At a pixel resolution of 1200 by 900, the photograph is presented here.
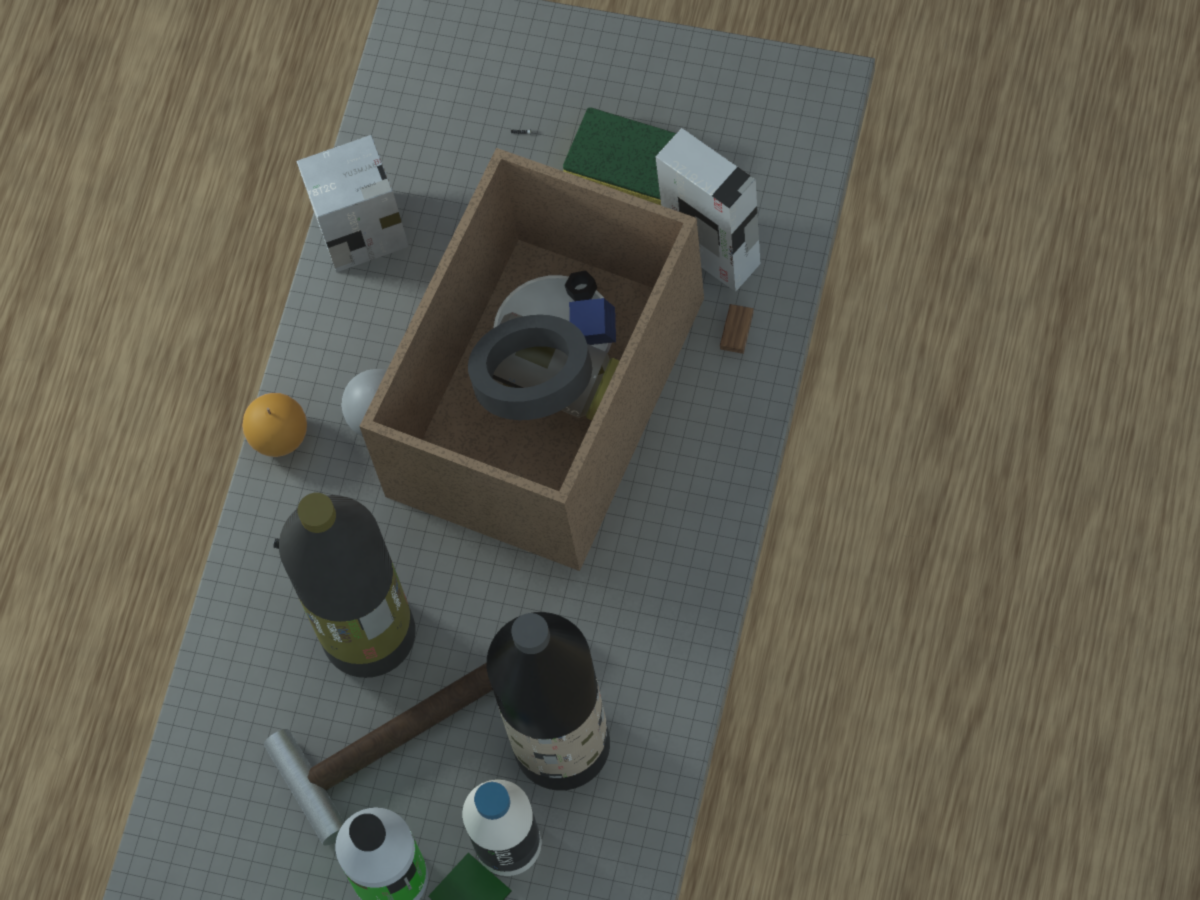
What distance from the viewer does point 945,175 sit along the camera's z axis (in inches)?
154.61

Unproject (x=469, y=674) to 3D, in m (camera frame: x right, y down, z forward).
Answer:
(-0.119, 0.204, 2.803)

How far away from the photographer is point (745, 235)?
2.877m

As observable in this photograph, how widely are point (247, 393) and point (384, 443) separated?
3.779ft

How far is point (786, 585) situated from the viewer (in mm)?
3730

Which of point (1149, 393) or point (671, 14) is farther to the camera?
point (671, 14)

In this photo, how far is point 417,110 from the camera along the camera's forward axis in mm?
3058

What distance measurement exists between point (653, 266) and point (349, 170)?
300 mm

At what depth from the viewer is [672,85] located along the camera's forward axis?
3.048 metres

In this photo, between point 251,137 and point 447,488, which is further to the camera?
point 251,137

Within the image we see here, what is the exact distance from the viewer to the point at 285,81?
13.288 ft

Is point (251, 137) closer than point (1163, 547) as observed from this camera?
No

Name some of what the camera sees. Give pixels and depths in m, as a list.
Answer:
- tile [470,883]: 2.747 m
- bottle [502,827]: 2.647 m

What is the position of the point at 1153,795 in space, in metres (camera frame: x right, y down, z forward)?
(0.645, 0.403, 3.597)

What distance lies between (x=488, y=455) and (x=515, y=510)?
0.143 meters

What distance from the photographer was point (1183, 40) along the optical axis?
3977mm

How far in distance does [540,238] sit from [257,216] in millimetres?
1085

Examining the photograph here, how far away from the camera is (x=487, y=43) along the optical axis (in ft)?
10.110
